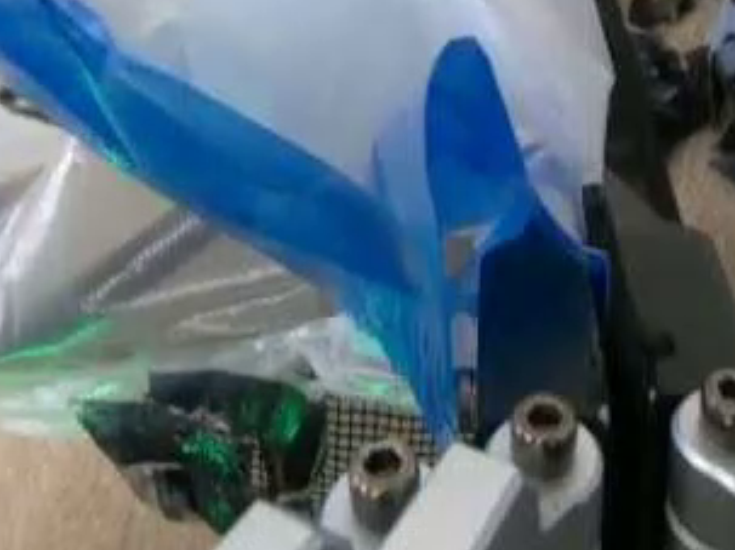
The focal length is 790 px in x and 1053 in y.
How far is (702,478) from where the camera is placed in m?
0.085

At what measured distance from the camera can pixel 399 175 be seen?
0.122m

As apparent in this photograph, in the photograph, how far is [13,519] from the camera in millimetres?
764

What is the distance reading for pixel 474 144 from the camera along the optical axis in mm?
121

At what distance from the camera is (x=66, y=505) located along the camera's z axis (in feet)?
2.380

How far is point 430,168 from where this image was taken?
12.2 centimetres
